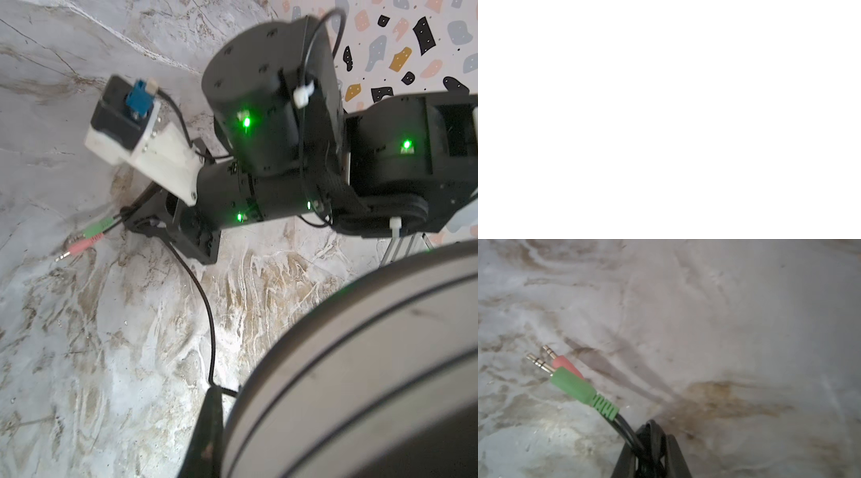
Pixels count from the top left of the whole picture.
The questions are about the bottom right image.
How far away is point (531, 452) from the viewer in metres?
0.107

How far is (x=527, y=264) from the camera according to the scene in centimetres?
11.3

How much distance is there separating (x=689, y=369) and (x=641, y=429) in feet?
0.140

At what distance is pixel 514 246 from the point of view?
0.374ft

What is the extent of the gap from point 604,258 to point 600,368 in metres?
0.070

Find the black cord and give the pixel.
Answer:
(625, 426)

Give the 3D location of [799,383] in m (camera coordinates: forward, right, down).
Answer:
(0.105, 0.070, 0.012)

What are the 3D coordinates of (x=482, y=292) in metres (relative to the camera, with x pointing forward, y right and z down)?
(0.113, -0.141, -0.047)

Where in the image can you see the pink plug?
(564, 362)

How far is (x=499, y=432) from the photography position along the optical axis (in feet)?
0.356

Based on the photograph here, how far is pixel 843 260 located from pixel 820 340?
0.046 m

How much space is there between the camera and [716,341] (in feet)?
0.350

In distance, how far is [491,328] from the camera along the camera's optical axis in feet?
0.367

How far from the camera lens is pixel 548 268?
0.368ft

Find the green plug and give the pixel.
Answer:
(572,388)

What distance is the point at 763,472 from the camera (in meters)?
0.103

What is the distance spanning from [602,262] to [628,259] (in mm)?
18
